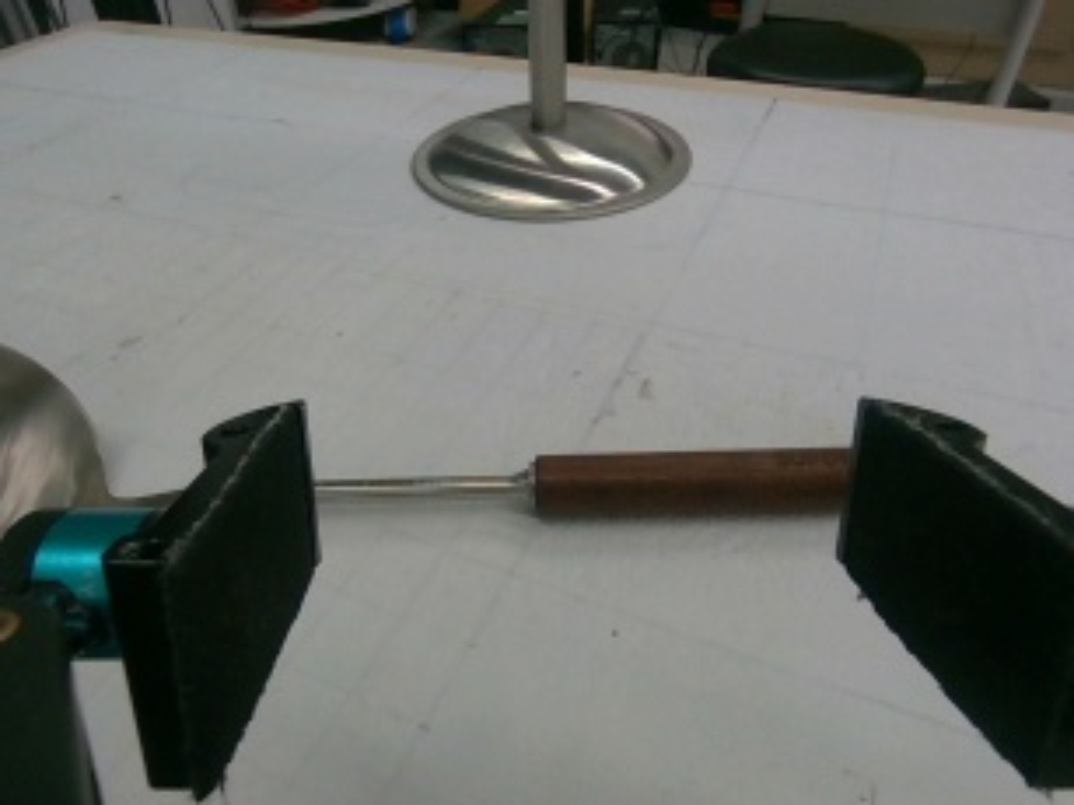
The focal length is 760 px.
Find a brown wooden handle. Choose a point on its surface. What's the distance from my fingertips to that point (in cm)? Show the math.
Where the fingertips would meet: at (560, 463), depth ≈ 11.2 cm
Brown wooden handle: at (753, 481), depth ≈ 21.0 cm
Ahead = object depth − fingertip depth = 21.0 − 11.2 = 9.8 cm
Right of the fingertips ≈ 6.1 cm
Down from the fingertips ≈ 1.1 cm
Distance = √(ahead² + right² + down²) = √(9.8² + 6.1² + 1.1²) = 11.6 cm
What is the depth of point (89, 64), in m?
0.587
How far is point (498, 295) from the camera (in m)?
0.309
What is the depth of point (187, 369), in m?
0.282
